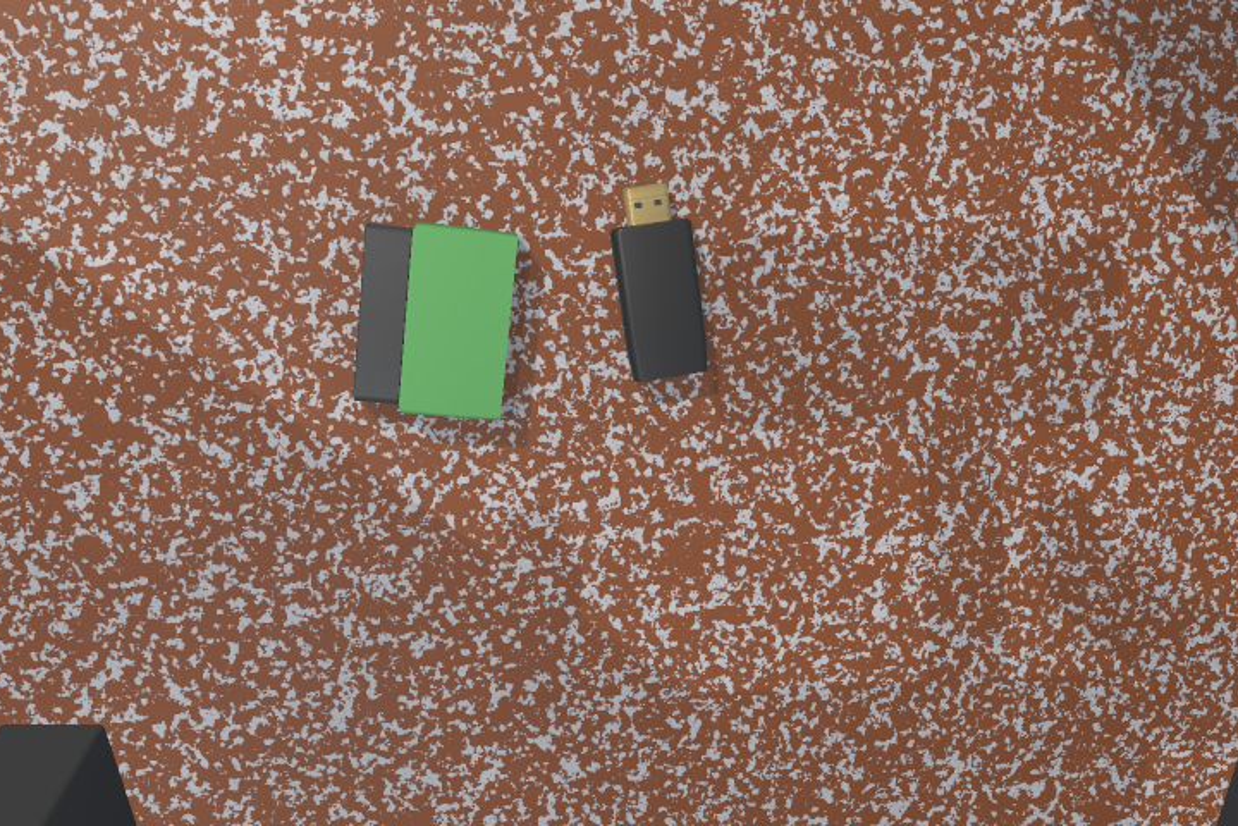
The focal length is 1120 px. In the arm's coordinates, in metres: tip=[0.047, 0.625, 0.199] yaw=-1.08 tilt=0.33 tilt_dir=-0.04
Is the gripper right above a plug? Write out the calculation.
Plug: pixel (435, 319)
Spot straight below the gripper: (550, 431)
Offset right in the picture ≈ -0.020 m
Offset up in the picture ≈ 0.023 m
Picture right, in the arm's axes = (cos(yaw), sin(yaw)) = (cos(-1.08), sin(-1.08)) = (0.471, -0.882)
Picture up, in the arm's axes = (-sin(yaw), cos(yaw)) = (0.882, 0.471)
Move = offset right · picture right + offset up · picture up = -0.020 · (0.471, -0.882) + 0.023 · (0.882, 0.471) = (0.011, 0.028) m
Goal = tip + move = (0.047, 0.625) + (0.011, 0.028) = (0.058, 0.653) m
Length of the move = √(0.011² + 0.028²) = 0.030 m
Lined up (within 0.02 m)? 0.030 ≥ 0.02, so no
